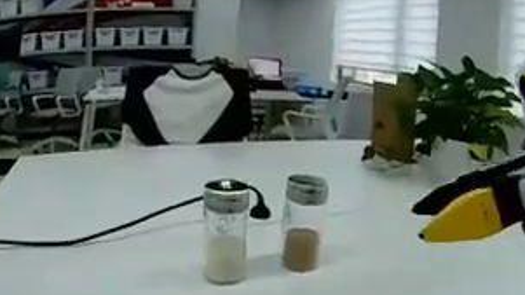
Prompt: If the frame stays fixed, which way must the picture move to put the potted plant in the centre, left or right?
Response: left

Prompt: Pulled directly away from the camera, would the pale jar at 225,233 lead the way ahead of the potted plant?
Response: no

Prompt: If the frame were rotated by one half-turn, where would the pale jar at 225,233 sit relative to the potted plant, right or left?
Response: right

Prompt: Trimming the picture from its right side, which would disappear sooner: the pale jar at 225,233 or the brown jar at 306,224?
Response: the brown jar

